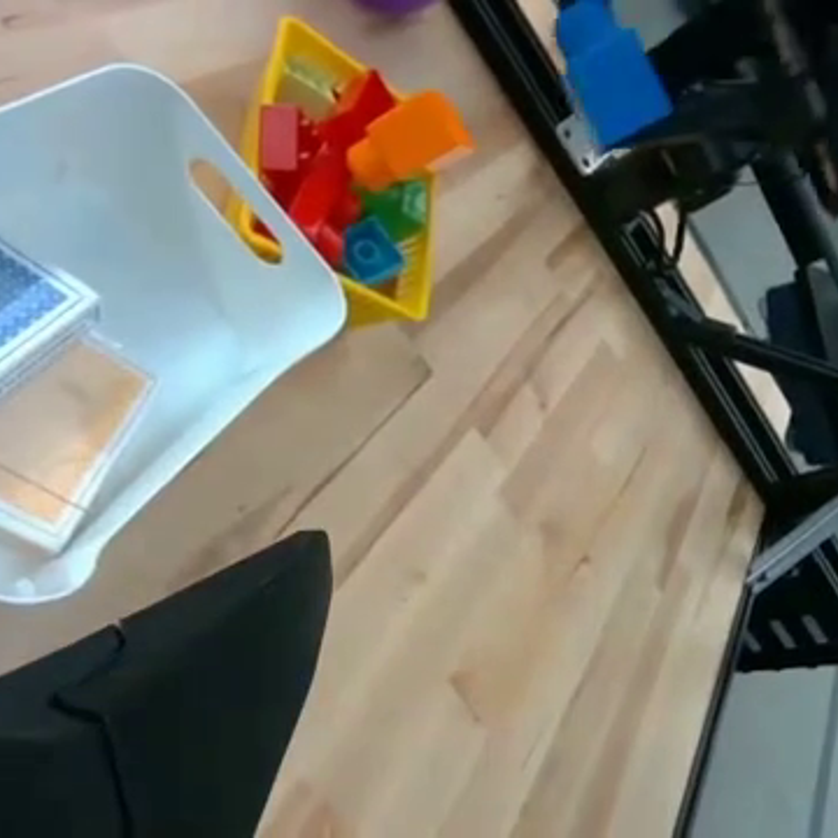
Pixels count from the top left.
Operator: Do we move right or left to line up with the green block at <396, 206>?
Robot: left
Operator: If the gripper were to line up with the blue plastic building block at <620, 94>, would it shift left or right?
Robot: right
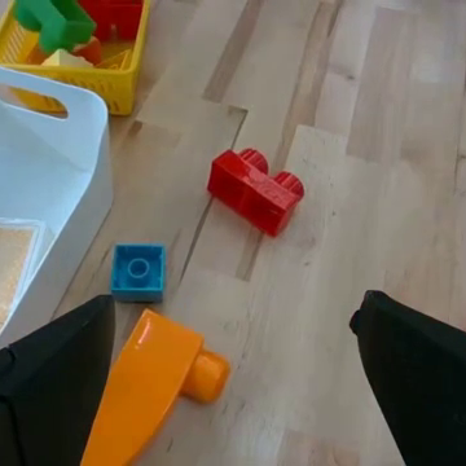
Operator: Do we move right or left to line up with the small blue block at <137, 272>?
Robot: left
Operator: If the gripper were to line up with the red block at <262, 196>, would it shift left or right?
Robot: right
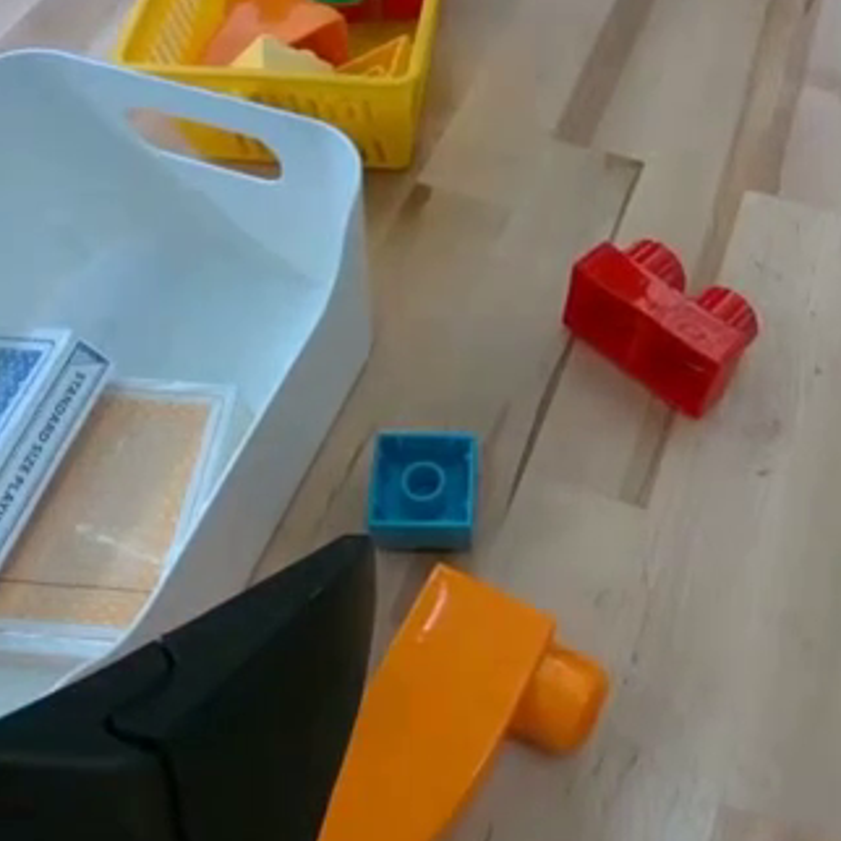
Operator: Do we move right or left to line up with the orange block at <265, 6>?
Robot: left
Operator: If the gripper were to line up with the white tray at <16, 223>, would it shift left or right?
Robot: left
